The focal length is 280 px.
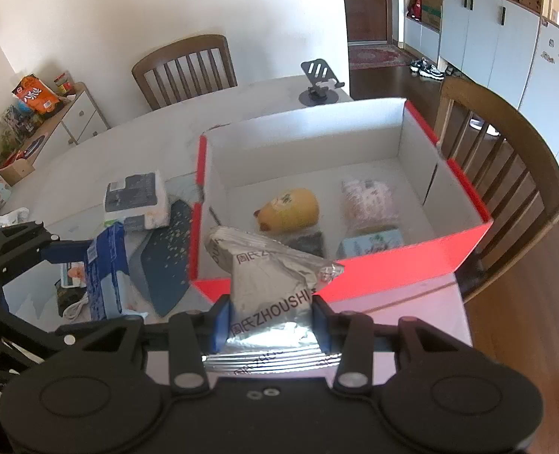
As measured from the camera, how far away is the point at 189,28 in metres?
0.948

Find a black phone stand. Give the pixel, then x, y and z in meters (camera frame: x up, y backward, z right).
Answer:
(320, 85), at (0.264, -0.468, 0.076)

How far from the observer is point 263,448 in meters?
0.037

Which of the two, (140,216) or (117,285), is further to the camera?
(140,216)

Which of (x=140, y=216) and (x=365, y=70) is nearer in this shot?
(x=140, y=216)

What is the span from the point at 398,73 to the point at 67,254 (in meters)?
2.525

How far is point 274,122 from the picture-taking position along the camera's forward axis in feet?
1.093

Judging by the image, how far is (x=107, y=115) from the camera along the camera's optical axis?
117.5cm

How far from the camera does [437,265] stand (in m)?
0.248

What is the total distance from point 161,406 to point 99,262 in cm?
15.4

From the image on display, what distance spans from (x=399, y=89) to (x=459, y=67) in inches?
23.12

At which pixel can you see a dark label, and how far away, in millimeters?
(136, 201), 374 millimeters

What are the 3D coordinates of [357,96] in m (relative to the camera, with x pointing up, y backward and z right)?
(0.939, -1.798, 0.565)

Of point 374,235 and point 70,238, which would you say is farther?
point 70,238

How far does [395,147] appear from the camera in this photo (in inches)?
14.86

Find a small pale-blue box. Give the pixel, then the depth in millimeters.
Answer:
(372, 242), 283 millimeters

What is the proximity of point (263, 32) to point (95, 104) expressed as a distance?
90.0 centimetres

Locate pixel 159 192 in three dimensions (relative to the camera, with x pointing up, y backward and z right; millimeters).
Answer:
(51, -379, -175)

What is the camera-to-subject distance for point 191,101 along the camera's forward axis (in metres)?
0.609

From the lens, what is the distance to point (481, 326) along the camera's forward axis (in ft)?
2.681

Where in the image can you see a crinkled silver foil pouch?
(271,275)
